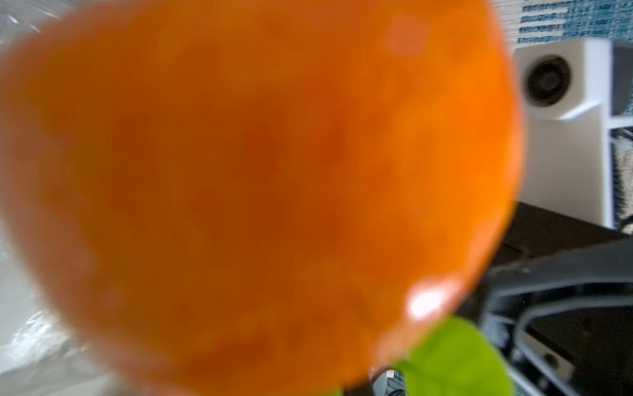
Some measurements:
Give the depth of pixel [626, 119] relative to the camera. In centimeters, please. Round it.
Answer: 12
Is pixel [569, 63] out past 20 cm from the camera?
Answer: No.
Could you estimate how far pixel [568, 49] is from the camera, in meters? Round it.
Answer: 0.11
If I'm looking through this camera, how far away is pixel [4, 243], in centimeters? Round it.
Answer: 14
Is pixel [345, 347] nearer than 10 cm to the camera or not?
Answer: Yes.
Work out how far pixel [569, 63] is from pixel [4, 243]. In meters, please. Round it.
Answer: 0.27
